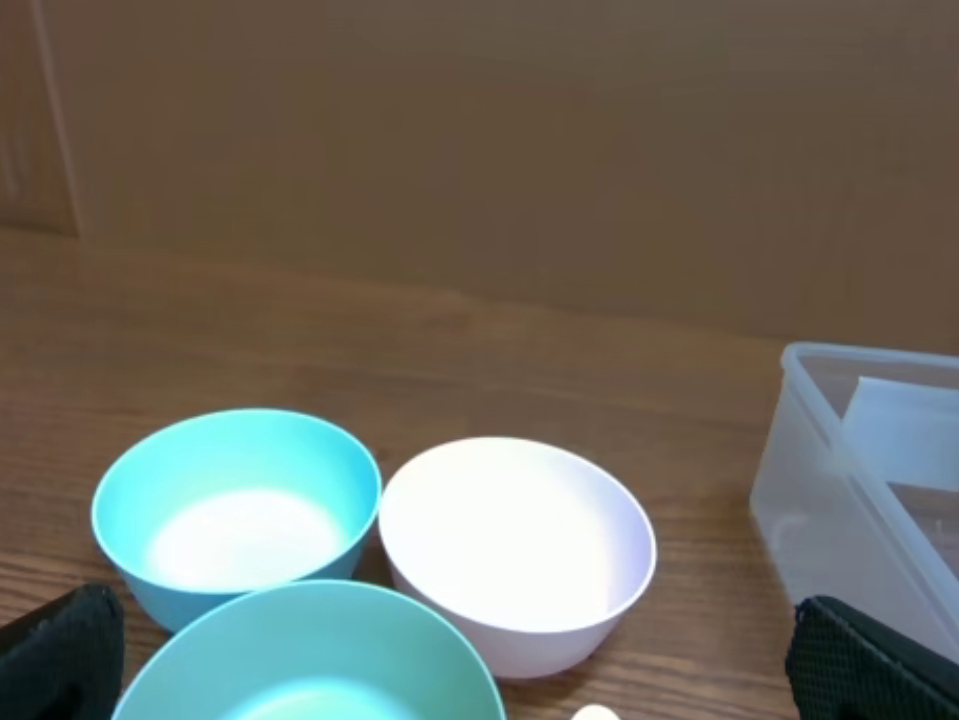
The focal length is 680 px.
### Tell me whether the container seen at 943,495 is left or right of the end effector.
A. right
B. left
A

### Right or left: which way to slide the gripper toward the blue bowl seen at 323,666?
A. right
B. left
B

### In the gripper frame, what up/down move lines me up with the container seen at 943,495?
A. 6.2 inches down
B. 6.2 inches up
A

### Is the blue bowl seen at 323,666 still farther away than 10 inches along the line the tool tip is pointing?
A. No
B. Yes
A

